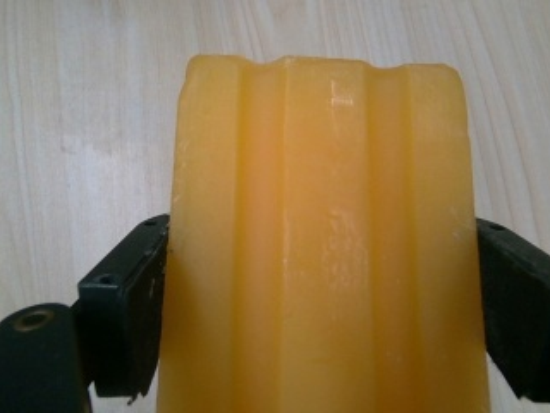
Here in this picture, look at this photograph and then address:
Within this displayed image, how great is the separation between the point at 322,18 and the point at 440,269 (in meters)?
0.204

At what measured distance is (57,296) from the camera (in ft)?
0.650

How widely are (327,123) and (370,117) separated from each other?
10 millimetres

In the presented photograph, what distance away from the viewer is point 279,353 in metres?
0.074

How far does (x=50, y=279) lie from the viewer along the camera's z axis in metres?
0.199

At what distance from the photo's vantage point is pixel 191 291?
78mm

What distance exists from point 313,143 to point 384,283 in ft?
0.108

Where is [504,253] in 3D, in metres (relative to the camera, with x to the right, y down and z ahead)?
(0.046, 0.009, 0.074)

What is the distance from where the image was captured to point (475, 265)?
0.079 meters

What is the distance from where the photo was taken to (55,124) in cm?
21.3

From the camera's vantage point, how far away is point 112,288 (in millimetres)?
63

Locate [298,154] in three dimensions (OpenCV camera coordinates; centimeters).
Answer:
(0.5, -1.1, 8.0)

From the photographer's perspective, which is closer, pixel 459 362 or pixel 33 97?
pixel 459 362

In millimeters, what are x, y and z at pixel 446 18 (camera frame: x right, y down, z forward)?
(110, -121, 238)

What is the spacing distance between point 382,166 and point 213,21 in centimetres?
19.1

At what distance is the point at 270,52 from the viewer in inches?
8.97

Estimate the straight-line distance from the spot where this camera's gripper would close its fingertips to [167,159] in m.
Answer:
0.128

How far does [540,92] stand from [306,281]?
0.796 feet

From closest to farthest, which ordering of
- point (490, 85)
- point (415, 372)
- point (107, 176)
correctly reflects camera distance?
point (415, 372)
point (107, 176)
point (490, 85)

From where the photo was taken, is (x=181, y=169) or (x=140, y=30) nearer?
(x=181, y=169)

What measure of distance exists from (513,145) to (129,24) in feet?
0.805

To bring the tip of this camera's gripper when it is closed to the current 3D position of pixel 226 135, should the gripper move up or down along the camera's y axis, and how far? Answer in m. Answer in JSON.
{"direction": "up", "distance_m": 0.022}

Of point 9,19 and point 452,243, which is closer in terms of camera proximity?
point 452,243

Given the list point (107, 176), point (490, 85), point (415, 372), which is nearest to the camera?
point (415, 372)

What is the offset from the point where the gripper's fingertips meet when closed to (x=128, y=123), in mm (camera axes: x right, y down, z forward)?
(-95, -55, 104)

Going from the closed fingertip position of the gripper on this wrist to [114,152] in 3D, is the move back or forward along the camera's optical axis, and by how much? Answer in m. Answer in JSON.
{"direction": "forward", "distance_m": 0.101}

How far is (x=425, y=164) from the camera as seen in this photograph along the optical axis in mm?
82
